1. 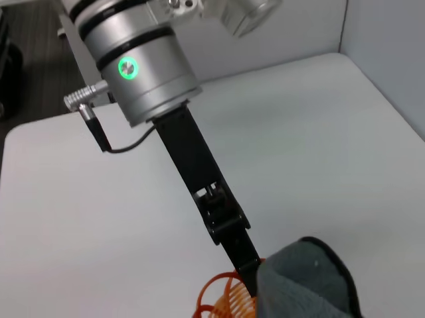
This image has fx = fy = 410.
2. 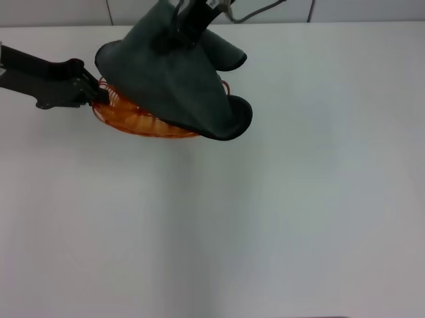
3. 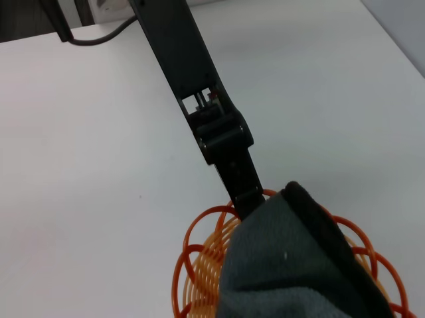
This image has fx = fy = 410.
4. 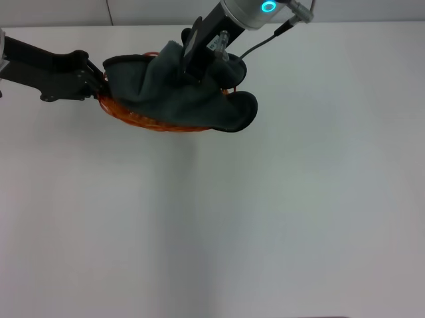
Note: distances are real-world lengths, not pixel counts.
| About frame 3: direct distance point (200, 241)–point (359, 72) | 25 cm |
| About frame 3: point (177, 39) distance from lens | 17 cm |
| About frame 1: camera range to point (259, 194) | 45 cm |
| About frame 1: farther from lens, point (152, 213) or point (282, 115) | point (282, 115) |
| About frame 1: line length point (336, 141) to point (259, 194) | 11 cm |
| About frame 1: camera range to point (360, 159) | 46 cm |
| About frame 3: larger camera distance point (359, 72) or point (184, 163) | point (359, 72) |
